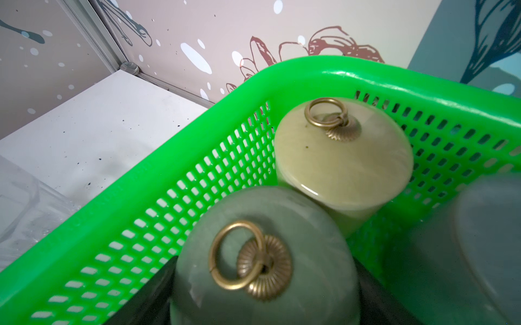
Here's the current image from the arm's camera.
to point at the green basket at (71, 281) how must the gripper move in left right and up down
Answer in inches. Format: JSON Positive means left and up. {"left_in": 4, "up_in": 0}
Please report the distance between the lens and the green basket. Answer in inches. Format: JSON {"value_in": 3}
